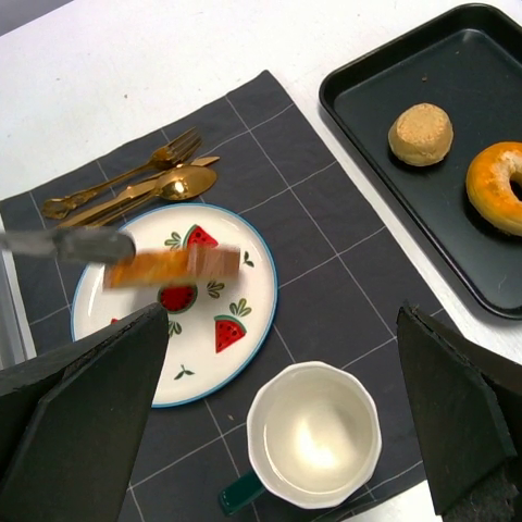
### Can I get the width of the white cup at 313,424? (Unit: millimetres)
About 79 millimetres

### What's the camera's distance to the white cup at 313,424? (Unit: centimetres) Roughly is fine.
About 29 centimetres

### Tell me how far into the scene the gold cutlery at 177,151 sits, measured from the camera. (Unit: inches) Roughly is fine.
About 19 inches

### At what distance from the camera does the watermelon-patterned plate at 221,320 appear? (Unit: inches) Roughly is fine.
About 16 inches

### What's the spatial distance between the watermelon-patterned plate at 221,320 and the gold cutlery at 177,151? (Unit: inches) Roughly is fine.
About 8 inches

